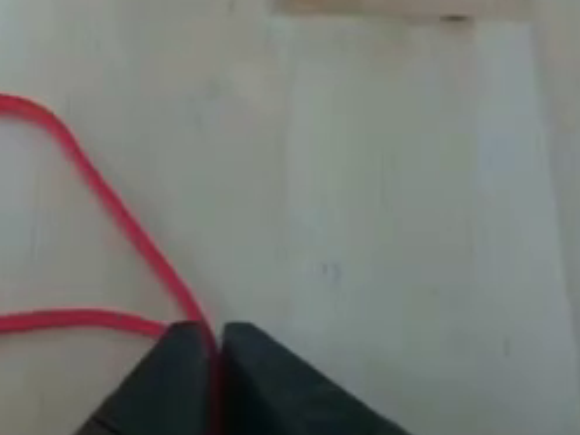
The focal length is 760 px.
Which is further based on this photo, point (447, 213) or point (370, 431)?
point (447, 213)

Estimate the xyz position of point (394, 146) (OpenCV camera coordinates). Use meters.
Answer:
(0.015, -0.010, 0.116)

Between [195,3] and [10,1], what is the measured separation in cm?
2.9

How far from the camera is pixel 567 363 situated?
111 millimetres

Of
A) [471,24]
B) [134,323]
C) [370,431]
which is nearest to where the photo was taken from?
[370,431]

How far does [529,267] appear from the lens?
114 mm

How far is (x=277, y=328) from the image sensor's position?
4.17 inches

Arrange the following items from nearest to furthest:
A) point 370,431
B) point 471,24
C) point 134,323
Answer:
point 370,431, point 134,323, point 471,24

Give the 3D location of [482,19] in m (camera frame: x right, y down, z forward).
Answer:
(0.029, -0.030, 0.123)

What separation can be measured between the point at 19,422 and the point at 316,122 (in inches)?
2.37

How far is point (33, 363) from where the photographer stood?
0.099 m

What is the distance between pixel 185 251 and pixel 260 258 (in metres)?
0.011

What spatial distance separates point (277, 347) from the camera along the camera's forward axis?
0.322ft

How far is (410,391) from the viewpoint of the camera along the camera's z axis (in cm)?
10.6

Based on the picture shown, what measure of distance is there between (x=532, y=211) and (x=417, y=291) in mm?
21

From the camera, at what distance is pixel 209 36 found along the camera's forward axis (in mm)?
116

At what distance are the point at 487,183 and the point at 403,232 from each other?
1.5 cm

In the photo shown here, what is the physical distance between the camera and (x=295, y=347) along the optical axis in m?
0.106

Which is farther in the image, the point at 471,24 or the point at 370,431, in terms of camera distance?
the point at 471,24

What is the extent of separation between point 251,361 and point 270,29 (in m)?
0.053

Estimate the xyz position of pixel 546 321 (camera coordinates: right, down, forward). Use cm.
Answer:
(3.4, 1.4, 11.2)

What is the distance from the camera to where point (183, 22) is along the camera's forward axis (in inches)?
4.57
